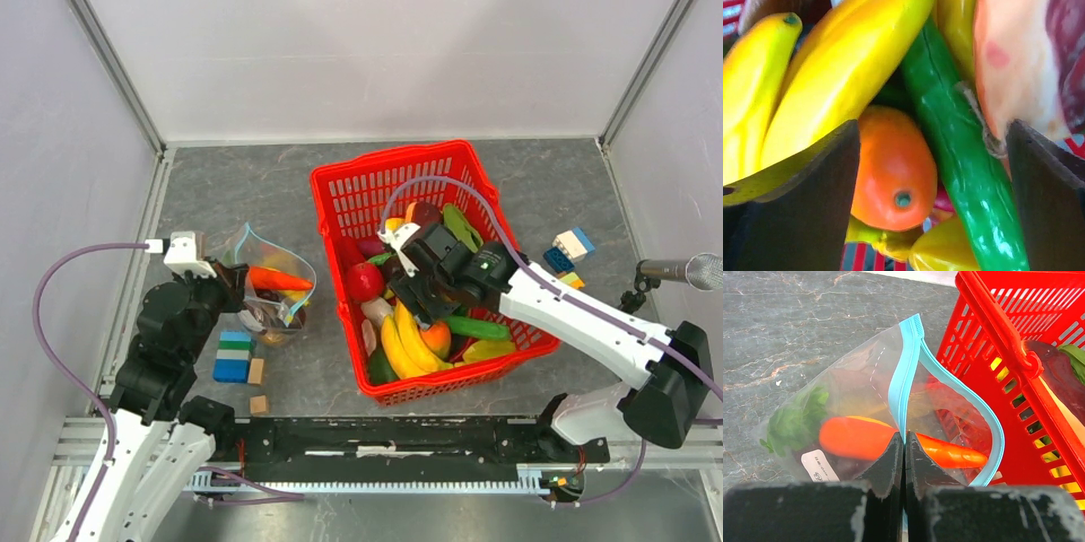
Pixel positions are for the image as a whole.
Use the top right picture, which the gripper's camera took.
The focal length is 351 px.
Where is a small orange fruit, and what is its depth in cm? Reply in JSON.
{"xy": [892, 166], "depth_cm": 16.6}
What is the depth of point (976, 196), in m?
0.185
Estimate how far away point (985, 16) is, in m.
0.140
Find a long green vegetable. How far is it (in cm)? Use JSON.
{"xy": [952, 135], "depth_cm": 18.5}
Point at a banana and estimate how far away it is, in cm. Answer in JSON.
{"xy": [838, 60], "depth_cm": 15.1}
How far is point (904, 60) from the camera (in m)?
0.191
